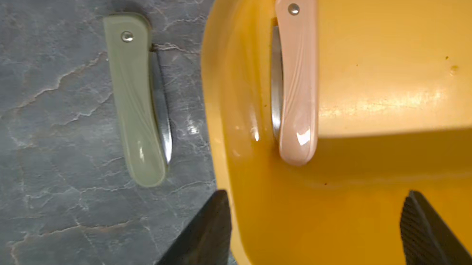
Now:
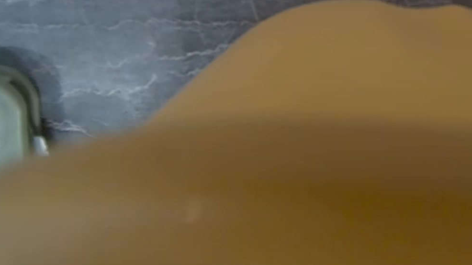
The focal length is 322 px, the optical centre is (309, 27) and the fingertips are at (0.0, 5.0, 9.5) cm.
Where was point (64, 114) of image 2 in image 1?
[166, 38]
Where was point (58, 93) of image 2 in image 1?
[163, 25]
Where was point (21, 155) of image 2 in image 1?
[146, 62]
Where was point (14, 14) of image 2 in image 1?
out of view
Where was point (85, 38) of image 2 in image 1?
out of view
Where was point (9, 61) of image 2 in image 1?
[135, 9]
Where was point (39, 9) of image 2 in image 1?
out of view
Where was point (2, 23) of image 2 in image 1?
out of view
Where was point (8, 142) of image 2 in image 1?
[139, 55]
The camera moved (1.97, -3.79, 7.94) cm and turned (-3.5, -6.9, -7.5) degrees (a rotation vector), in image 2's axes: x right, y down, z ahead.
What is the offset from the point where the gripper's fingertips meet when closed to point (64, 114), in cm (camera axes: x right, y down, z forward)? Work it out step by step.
Match in image 1: (166, 38)
Lens distortion: small
With the camera's turn undone = (166, 38) rotated by (3.5, 6.9, 7.5) degrees = (211, 3)
Parallax in x = 211 − 64 = 147 px
Pixels from centre = 211 − 309 = -98 px
Depth = (focal length × move right − pixels from centre × move ahead) ÷ parallax = (322 × 1.97 − (-98) × 7.94) ÷ 147 = (634.34 − (-778.12)) ÷ 147 = 1412.46 ÷ 147 = 9.6 cm
Right of the camera ≈ -7.3 cm
Down from the camera ≈ 2.4 cm
From the fingertips = (right, down, depth) − fingertips = (-7.3, 2.4, 9.6) − (0.0, 5.0, 9.5) = (-7.3, -2.6, 0.1) cm
Is that point where the fingertips would close? no
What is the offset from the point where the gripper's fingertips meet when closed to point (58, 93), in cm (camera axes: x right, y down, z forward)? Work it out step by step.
Match in image 1: (163, 25)
Lens distortion: small
With the camera's turn undone = (163, 25) rotated by (3.5, 6.9, 7.5) degrees = (210, -10)
Parallax in x = 210 − 58 = 152 px
Pixels from centre = 210 − 309 = -99 px
Depth = (focal length × move right − pixels from centre × move ahead) ÷ parallax = (322 × 1.97 − (-99) × 7.94) ÷ 152 = (634.34 − (-786.06)) ÷ 152 = 1420.4 ÷ 152 = 9.3 cm
Right of the camera = (x − centre x) × depth ÷ focal length = (58 − 309) × 9.3 ÷ 322 = -7.2 cm
Down from the camera = (y − centre y) × depth ÷ focal length = (93 − 27) × 9.3 ÷ 322 = 1.9 cm
From the fingertips = (right, down, depth) − fingertips = (-7.2, 1.9, 9.3) − (0.0, 5.0, 9.5) = (-7.2, -3.1, -0.2) cm
Is that point where the fingertips would close? no
